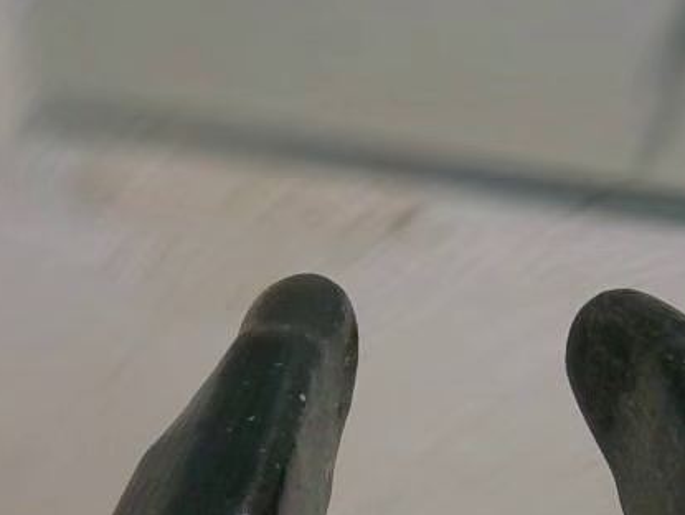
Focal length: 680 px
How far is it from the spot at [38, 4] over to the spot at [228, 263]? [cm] Somewhere around 7.5 cm.
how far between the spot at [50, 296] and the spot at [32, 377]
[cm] They're about 2.8 cm apart.
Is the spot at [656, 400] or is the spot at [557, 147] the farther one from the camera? That's the spot at [557, 147].
